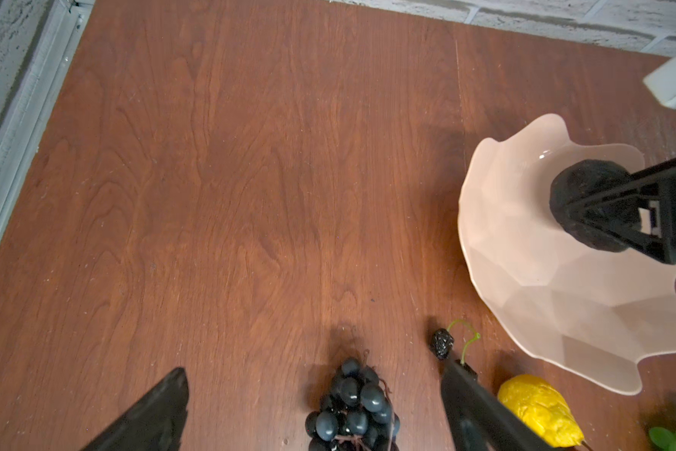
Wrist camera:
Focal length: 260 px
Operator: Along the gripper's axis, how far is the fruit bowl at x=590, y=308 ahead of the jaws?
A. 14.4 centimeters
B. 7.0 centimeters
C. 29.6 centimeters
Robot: A
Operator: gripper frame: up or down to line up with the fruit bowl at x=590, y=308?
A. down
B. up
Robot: A
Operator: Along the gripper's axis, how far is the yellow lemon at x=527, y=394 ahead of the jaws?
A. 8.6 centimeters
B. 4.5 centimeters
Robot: A
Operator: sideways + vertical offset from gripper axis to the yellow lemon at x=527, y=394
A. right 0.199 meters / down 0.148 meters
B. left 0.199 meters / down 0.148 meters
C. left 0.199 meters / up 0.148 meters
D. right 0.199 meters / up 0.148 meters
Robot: A
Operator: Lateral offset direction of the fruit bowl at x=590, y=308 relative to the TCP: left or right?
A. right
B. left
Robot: A
